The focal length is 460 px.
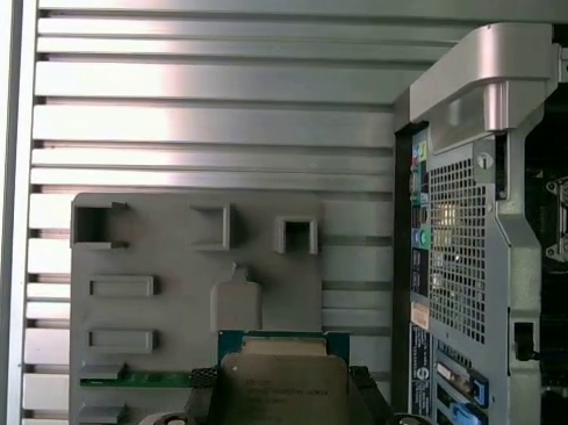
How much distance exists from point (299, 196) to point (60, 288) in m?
0.225

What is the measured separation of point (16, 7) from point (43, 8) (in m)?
0.024

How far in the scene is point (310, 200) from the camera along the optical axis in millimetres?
406

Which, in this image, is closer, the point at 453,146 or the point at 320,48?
the point at 453,146

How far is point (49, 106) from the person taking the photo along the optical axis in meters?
0.399

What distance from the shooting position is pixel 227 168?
0.407 m

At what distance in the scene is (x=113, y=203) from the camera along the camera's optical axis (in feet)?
1.183

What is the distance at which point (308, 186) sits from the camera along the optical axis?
41.1cm

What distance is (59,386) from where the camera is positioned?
1.288ft

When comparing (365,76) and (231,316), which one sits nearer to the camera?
(231,316)

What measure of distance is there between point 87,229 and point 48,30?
187mm

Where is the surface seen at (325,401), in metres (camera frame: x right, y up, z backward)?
(0.014, -0.062, -0.153)

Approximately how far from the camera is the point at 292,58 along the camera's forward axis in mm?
413

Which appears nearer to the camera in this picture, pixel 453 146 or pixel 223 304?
pixel 223 304

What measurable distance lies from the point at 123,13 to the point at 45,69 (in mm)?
86

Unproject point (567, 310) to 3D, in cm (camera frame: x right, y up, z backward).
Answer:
(23.7, -8.2, -40.0)

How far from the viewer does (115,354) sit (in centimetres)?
38.9
